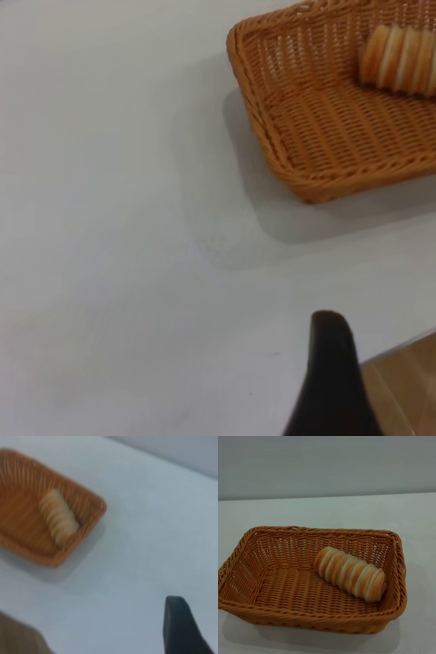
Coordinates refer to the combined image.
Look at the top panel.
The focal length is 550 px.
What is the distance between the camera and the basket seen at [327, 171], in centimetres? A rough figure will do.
44
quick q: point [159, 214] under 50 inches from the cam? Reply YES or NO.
YES
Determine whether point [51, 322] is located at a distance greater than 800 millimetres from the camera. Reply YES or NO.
NO
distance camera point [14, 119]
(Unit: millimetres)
608
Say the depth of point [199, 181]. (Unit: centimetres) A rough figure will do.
56
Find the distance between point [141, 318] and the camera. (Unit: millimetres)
491
